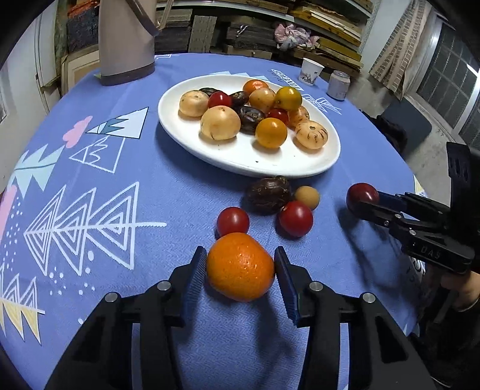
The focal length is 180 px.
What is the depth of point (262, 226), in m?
0.166
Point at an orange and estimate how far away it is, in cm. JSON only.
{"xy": [240, 267], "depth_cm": 9.8}
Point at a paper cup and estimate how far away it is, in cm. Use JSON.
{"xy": [311, 72], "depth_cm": 43.3}
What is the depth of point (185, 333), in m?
0.104
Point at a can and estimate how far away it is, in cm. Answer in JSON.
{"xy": [339, 84], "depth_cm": 41.0}
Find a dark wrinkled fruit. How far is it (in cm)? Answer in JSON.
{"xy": [268, 194], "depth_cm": 15.0}
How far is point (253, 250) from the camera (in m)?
0.108
